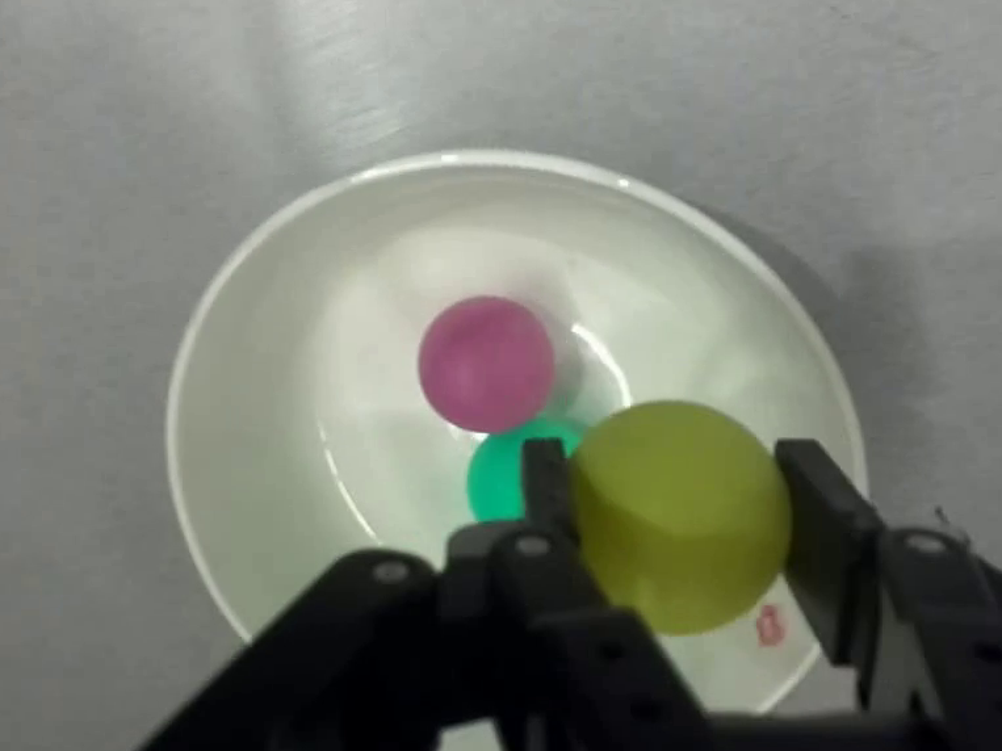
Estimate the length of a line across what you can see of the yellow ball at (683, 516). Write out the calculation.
Actual span ≈ 4.1 cm
Opposite edges: (659, 402), (708, 631)
Apparent span = sqrt((708 - 659)^2 + (631 - 402)^2) = 234 px
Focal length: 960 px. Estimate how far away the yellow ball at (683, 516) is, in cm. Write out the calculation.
Depth = focal length * actual span / apparent span = 960 * 4.1 / 234 = 16.8 cm
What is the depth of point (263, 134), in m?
0.302
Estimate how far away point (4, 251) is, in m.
0.338
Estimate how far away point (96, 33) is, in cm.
30.2
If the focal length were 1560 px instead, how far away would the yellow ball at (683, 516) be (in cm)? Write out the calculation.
Depth = focal length * actual span / apparent span = 1560 * 4.1 / 234 = 27.3 cm
